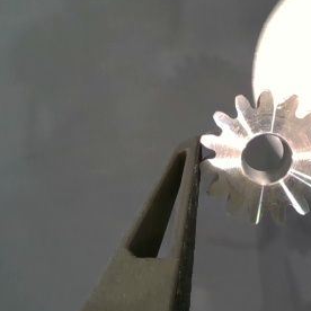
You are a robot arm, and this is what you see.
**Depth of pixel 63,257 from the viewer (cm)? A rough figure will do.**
Looks like 23 cm.

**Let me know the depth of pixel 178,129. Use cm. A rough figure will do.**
Roughly 21 cm.

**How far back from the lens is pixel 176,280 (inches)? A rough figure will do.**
About 3 in.

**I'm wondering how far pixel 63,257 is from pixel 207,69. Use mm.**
About 139 mm.

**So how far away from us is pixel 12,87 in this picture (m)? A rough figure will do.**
Roughly 0.23 m.

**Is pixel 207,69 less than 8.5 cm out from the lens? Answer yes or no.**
No.

